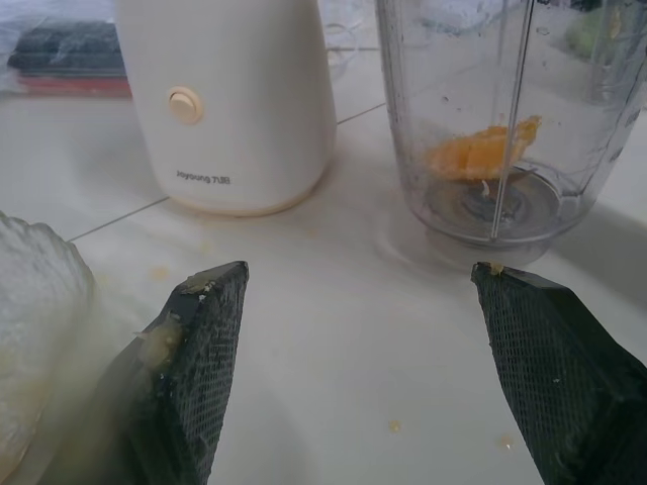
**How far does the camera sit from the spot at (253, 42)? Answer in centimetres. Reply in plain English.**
20.5 cm or so.

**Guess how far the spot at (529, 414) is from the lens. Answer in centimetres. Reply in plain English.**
7.7 cm or so.

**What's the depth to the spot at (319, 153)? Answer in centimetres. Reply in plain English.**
Estimated at 27.2 cm.

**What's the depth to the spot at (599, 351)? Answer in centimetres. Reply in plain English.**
I'd estimate 6.2 cm.

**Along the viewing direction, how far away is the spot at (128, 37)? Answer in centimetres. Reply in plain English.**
21.0 cm or so.

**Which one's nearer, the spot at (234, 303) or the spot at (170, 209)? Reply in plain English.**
I'd say the spot at (234, 303).

